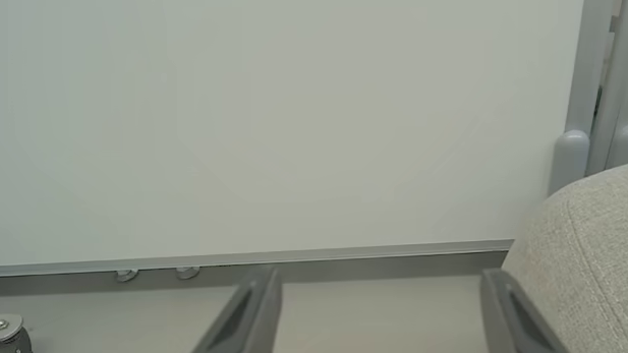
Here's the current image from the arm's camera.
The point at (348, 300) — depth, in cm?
It's 70.9 cm away.
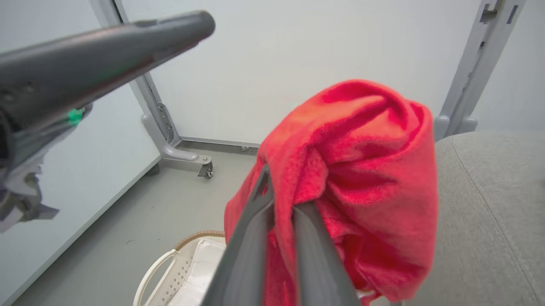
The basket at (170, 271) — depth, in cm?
It's 40.8 cm away.
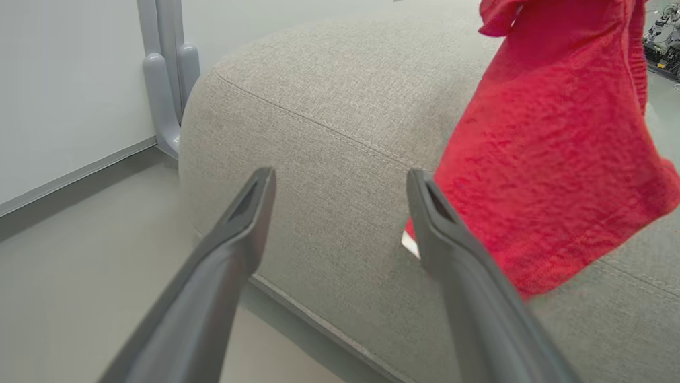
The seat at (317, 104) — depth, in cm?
It's 29.1 cm away.
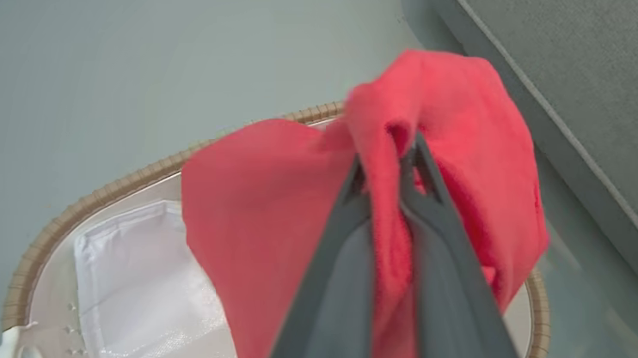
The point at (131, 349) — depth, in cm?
It's 32.2 cm away.
